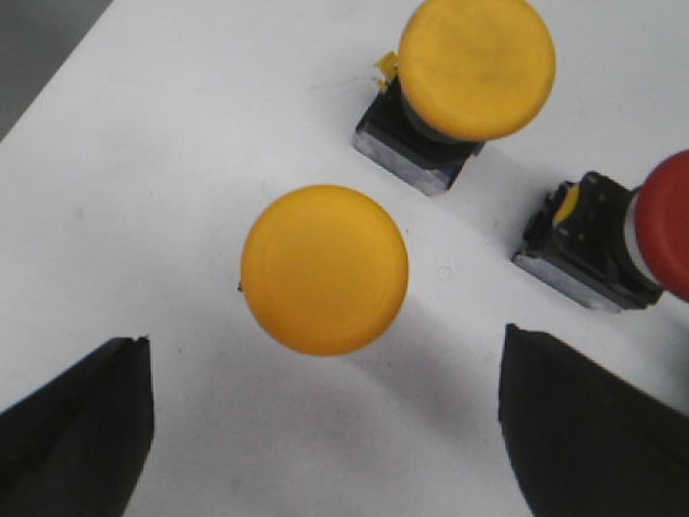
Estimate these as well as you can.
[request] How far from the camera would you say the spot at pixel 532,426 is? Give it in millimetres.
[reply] ~108 mm
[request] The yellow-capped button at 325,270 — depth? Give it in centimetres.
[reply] ~13.5 cm
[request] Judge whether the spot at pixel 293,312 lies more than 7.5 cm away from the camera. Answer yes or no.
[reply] yes
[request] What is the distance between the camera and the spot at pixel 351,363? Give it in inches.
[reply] ~8.3 in
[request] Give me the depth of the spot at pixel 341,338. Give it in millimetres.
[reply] ~134 mm
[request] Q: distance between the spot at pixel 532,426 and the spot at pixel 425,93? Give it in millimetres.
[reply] ~77 mm
